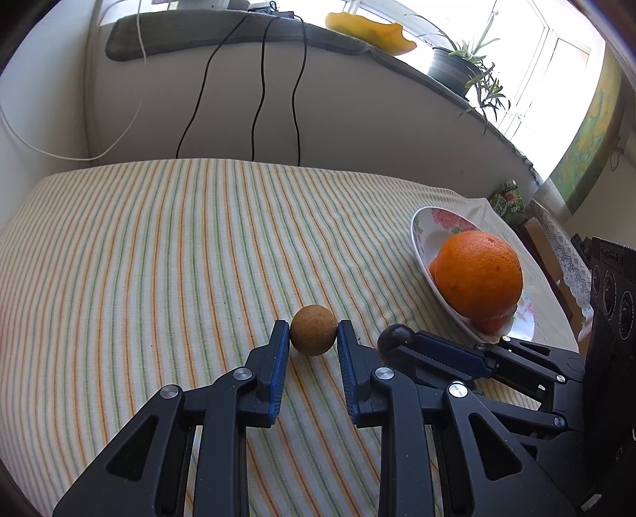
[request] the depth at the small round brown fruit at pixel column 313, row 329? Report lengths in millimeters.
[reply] 113 mm
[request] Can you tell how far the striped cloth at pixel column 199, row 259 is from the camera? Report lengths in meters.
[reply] 0.15 m
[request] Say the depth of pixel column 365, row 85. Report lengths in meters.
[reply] 0.34 m
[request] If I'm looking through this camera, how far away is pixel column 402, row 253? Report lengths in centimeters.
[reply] 22 cm
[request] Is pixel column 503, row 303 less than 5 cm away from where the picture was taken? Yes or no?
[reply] No
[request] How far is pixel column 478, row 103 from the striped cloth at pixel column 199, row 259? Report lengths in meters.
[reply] 0.55 m
